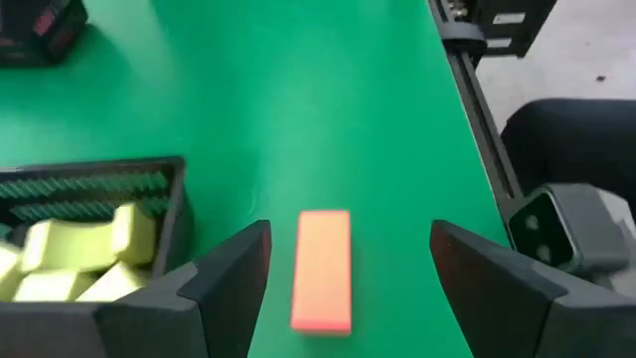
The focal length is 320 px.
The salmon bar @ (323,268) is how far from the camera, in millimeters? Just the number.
172

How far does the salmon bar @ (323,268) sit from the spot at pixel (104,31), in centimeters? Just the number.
37.3

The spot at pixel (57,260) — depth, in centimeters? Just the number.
19.2

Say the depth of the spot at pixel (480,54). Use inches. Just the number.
12.8

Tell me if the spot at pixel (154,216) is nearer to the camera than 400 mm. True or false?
True

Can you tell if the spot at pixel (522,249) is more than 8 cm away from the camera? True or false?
True

